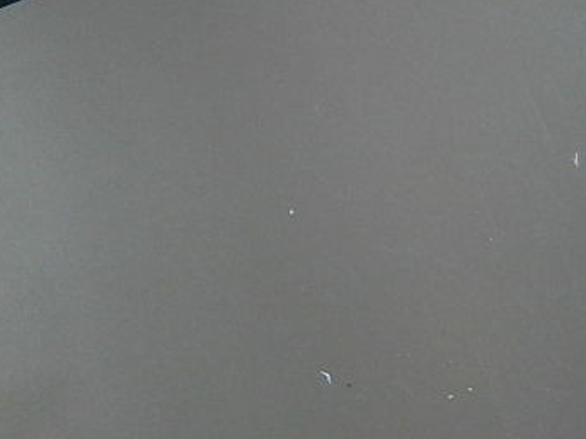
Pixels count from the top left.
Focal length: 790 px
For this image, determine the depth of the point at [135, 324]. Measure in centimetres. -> around 41.4 cm
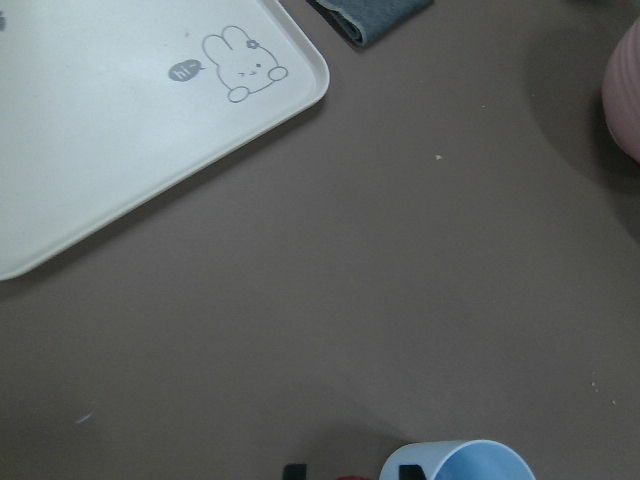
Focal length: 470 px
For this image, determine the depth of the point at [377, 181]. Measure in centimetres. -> around 39.2 cm
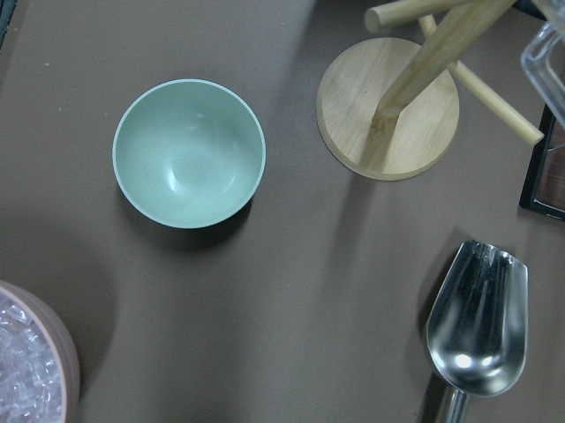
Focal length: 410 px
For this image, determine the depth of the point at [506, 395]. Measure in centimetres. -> around 41.0 cm
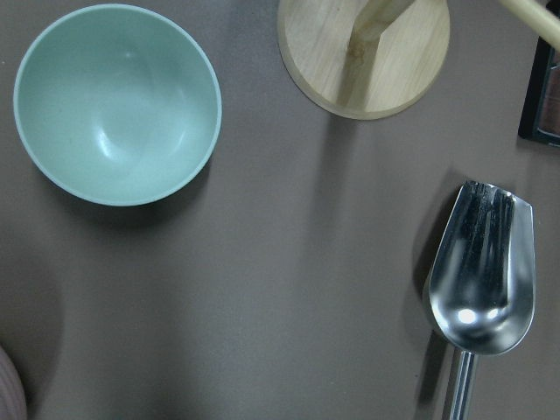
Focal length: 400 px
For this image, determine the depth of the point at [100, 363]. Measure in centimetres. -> around 33.3 cm
